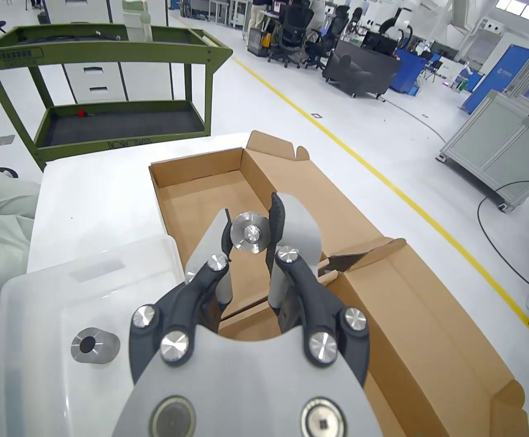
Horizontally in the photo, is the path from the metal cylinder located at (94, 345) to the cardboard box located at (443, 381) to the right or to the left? right
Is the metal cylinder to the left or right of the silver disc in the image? left
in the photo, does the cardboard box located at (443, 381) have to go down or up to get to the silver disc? up
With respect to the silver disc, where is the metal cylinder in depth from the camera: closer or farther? farther
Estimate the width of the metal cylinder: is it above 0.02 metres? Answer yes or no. yes
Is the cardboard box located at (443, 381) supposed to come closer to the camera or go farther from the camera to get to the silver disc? closer
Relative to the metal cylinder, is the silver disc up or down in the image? up
